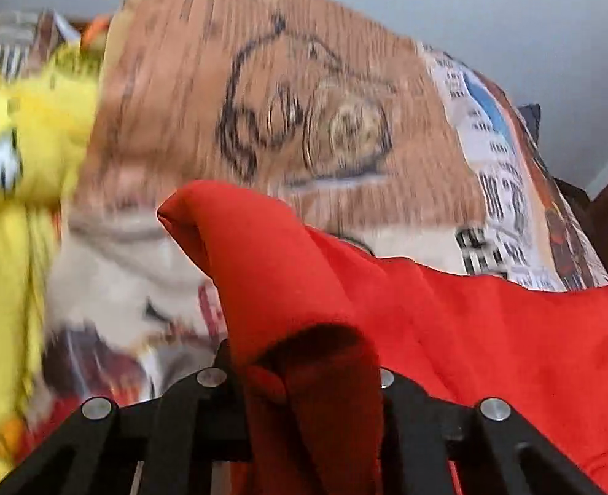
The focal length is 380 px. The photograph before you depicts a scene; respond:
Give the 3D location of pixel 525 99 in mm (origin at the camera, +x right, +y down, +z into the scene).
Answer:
(956, -607, 1318)

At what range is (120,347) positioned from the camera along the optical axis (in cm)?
24.2

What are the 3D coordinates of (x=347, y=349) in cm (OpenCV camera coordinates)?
(0.8, 1.8, 6.4)

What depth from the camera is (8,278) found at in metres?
0.166

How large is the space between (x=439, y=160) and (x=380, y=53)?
19.2 centimetres

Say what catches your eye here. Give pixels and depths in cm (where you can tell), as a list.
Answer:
- large red garment [511, 355]
- printed bed cover [266, 91]: 32.3 cm

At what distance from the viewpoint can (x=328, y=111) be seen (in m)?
0.371

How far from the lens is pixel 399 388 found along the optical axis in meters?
0.077

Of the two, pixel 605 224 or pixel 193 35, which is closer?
pixel 193 35

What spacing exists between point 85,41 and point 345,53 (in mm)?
311

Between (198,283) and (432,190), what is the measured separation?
0.795 ft

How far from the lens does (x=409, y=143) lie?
1.350 feet

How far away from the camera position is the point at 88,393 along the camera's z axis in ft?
0.704

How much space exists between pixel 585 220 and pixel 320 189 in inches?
83.39

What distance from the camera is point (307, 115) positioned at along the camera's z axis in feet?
1.170

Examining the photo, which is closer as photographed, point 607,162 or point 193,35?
point 193,35

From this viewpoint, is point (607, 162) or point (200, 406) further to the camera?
point (607, 162)

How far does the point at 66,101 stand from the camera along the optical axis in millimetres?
238
